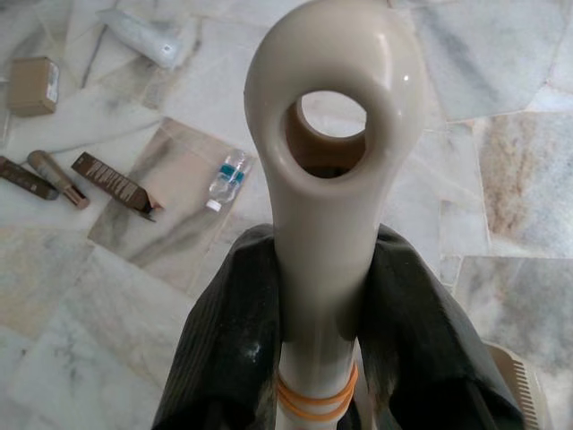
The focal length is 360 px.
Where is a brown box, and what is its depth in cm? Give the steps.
Position in the image: (112, 179)
Edges: (111, 195), (124, 176)
Span in the image = √((124 - 111)² + (195 - 176)²) = 23 px
Actual span ≈ 4.7 cm
Depth = focal length × actual span / span in the image = 360 × 4.7 / 23 = 73.6 cm
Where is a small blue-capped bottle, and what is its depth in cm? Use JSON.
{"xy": [226, 176], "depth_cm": 72.0}
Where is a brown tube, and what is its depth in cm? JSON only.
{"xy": [55, 176], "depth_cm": 76.0}
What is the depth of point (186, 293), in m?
0.707
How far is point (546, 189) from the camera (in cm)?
72.2
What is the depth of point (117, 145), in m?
0.799
